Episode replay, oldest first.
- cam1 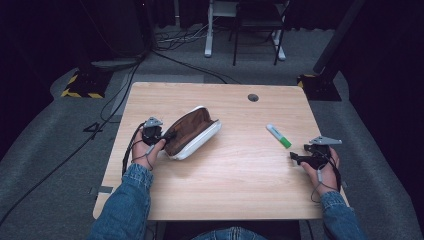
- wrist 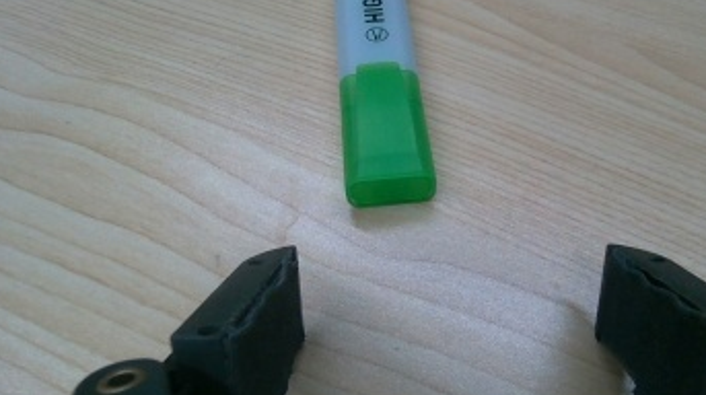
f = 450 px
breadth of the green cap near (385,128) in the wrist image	0.9 in
